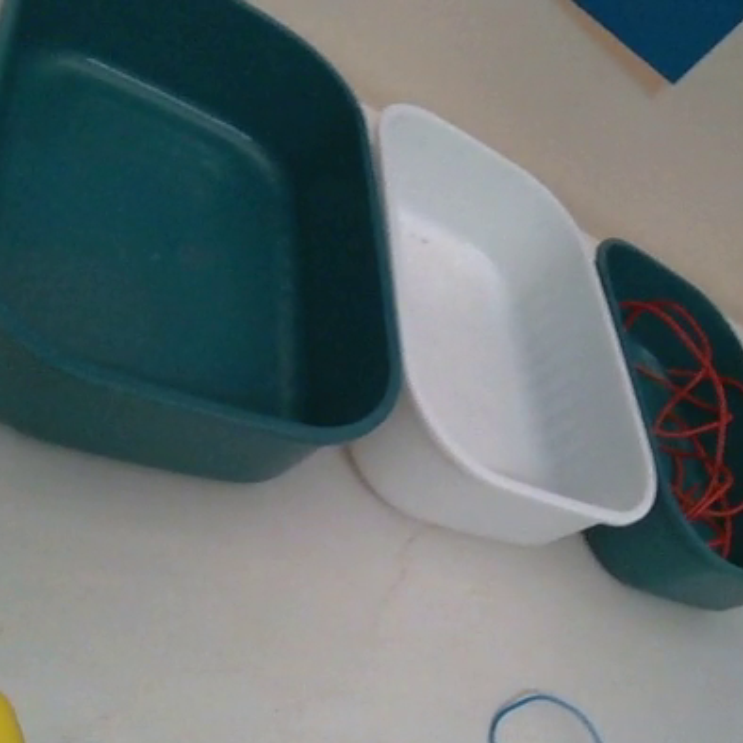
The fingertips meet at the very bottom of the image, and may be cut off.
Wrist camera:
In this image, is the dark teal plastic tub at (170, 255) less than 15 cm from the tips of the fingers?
no

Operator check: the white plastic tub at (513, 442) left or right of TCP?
right

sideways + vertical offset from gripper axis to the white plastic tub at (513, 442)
7.5 cm to the right, 11.0 cm down

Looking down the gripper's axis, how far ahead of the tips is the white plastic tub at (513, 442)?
approximately 32.3 cm

